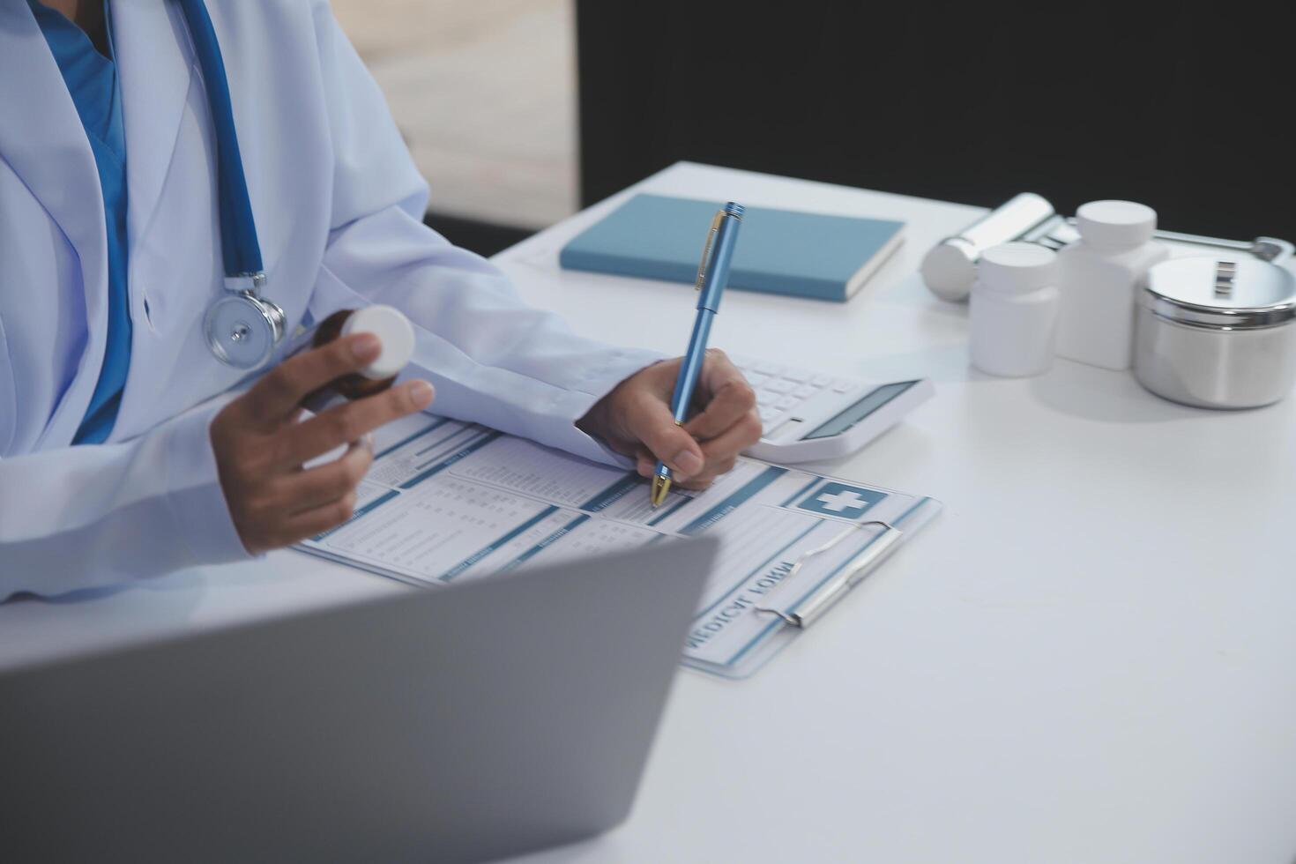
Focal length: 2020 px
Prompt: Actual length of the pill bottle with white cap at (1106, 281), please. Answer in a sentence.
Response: That's around 8.6 cm.

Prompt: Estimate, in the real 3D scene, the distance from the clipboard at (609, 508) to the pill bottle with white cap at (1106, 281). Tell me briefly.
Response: Somewhere around 30.1 cm.

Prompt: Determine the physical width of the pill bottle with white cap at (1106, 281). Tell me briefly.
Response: 4.2 cm, roughly.

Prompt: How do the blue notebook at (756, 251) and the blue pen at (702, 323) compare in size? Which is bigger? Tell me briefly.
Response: Going with the blue notebook.

